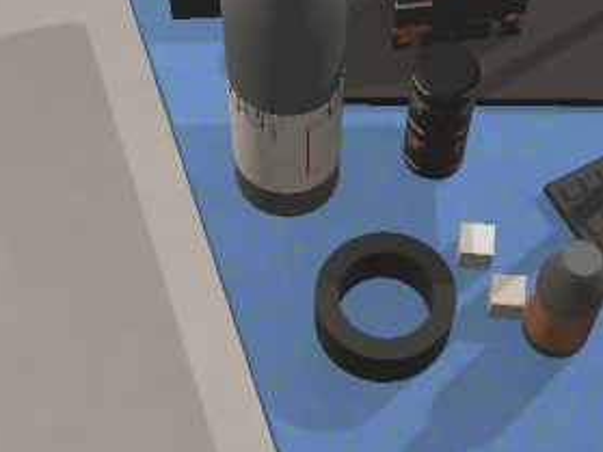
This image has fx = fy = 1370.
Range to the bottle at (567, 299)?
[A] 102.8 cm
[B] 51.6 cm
[A]

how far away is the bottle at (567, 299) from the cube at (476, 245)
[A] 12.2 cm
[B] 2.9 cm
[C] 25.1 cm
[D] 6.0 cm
[A]

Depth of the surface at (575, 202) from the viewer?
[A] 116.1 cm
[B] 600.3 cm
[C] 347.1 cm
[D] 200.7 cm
[A]

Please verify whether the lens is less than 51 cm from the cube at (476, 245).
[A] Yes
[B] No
[B]

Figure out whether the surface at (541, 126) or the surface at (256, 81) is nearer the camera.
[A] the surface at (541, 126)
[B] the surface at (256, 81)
[B]

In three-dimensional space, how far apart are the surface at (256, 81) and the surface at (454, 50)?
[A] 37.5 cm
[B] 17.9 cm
[B]

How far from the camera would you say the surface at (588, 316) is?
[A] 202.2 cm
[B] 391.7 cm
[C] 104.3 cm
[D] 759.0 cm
[C]

